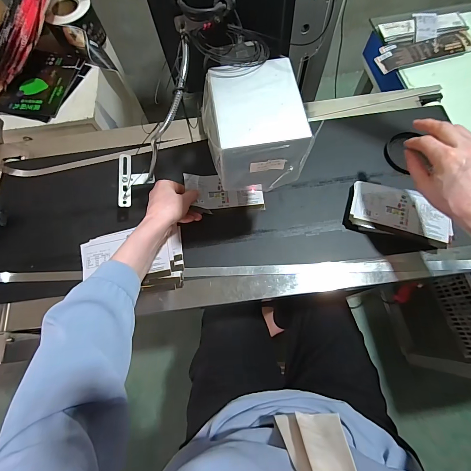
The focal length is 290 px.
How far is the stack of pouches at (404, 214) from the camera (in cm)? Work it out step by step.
Endpoints: (347, 202), (452, 225)
Physical size ≈ 19.5 cm
Size in pixels = √((452 - 347)² + (225 - 202)²) = 107 px
Distance from the camera = focal length · physical size / size in pixels = 290 · 19.5 / 107 = 52.9 cm
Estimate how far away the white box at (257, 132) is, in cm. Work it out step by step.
Endpoints: (265, 61), (265, 191)
Physical size ≈ 15.7 cm
Size in pixels = 191 - 61 = 130 px
Distance from the camera = focal length · physical size / size in pixels = 290 · 15.7 / 130 = 35.0 cm
